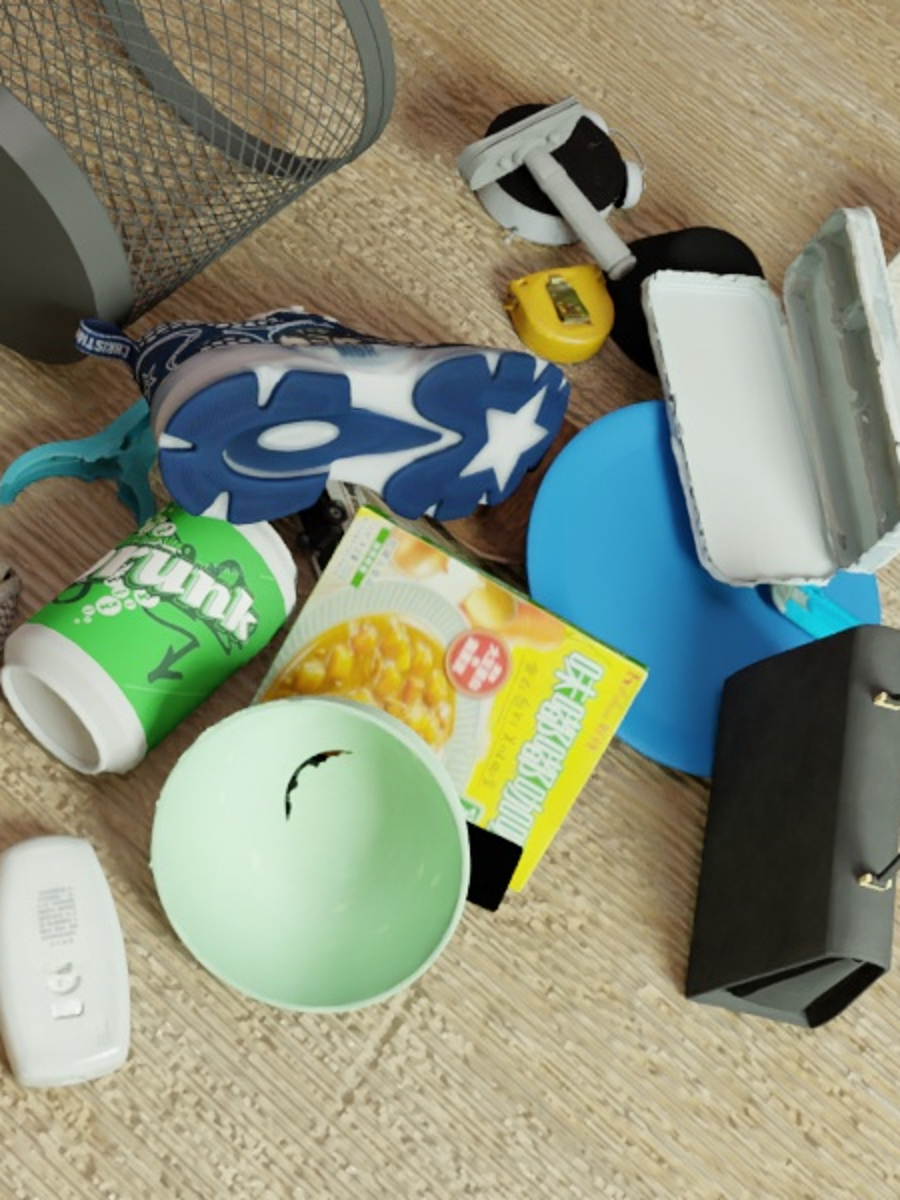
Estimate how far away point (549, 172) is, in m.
1.106
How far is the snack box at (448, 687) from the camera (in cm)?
93.0
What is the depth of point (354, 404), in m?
0.924
